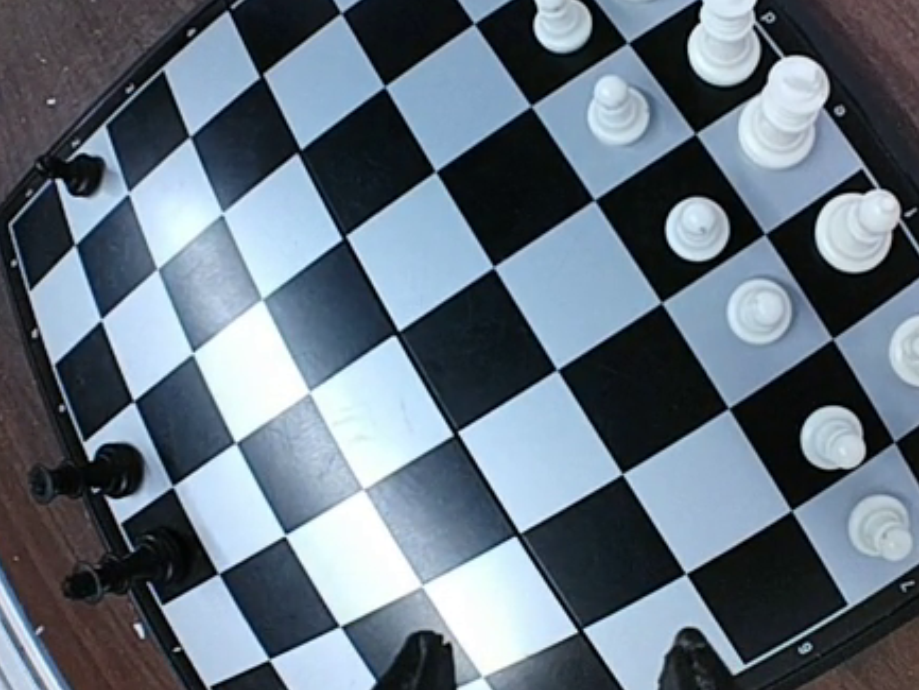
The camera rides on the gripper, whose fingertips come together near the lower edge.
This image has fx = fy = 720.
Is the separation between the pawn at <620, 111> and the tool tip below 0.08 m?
No.
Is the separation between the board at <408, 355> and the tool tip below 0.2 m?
Yes.
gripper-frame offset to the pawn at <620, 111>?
Right by 0.016 m, up by 0.055 m, forward by 0.108 m.
